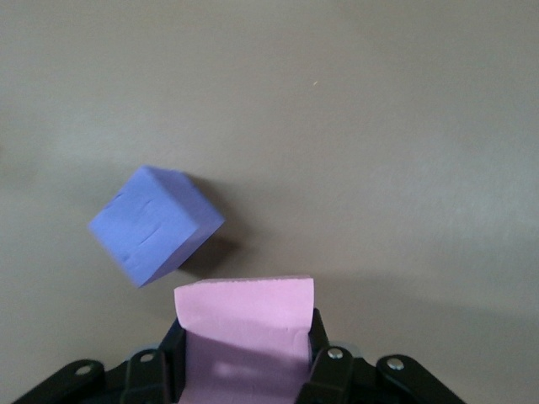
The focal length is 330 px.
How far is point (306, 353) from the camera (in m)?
0.130
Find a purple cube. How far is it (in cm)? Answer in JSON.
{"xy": [156, 222], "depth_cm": 21.3}
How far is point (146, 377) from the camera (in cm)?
10.0
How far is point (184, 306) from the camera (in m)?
0.134
